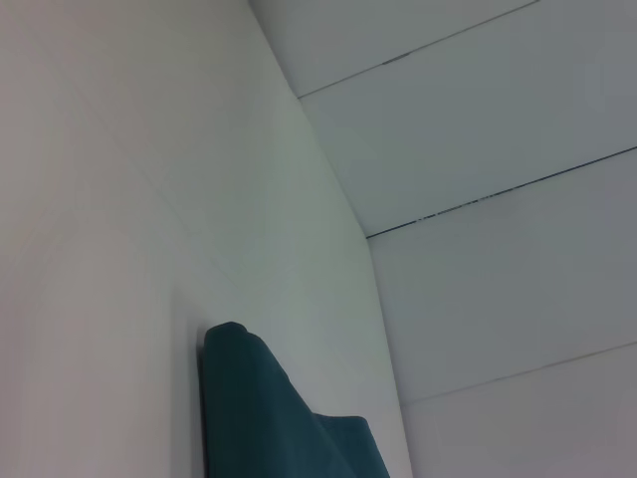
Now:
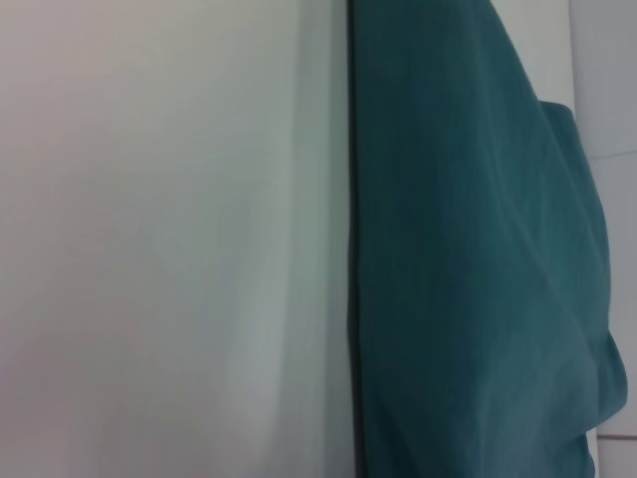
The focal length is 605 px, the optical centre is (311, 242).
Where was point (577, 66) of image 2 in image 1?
[387, 329]
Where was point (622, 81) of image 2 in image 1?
[422, 340]
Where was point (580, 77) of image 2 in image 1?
[391, 338]
